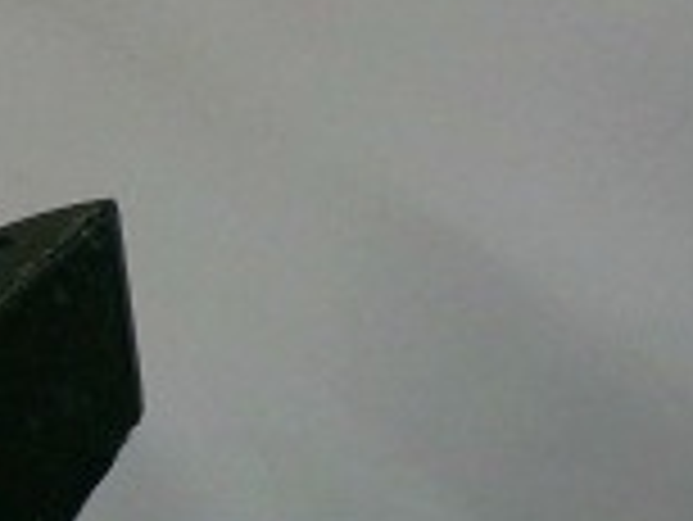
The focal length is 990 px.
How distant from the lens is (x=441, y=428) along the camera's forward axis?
5.18 inches

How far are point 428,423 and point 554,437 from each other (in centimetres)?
1.7

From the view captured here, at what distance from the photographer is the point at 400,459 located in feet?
0.43

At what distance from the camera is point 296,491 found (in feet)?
0.44

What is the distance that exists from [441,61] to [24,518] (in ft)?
0.34

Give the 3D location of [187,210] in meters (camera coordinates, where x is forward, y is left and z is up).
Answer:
(0.158, 0.023, 0.008)

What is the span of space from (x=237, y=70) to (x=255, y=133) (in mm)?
14

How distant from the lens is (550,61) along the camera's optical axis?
155 millimetres

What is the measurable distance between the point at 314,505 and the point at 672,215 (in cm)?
6.3

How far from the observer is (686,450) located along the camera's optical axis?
0.401 ft

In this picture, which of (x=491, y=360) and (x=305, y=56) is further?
(x=305, y=56)

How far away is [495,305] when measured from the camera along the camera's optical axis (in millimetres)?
138

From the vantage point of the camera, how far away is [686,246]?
0.440 ft

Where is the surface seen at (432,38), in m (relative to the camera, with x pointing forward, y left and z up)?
(0.162, -0.015, 0.037)

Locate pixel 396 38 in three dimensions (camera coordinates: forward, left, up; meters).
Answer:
(0.164, -0.009, 0.037)

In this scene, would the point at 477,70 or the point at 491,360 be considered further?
the point at 477,70

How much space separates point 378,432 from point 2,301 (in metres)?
0.07

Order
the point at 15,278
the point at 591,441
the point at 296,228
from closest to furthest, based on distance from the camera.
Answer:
the point at 15,278 → the point at 591,441 → the point at 296,228

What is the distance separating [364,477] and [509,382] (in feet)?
0.07

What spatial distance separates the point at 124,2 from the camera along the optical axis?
18.2 cm

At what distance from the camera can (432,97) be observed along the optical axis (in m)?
0.16

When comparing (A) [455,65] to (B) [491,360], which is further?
(A) [455,65]

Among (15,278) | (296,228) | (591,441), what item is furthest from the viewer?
(296,228)
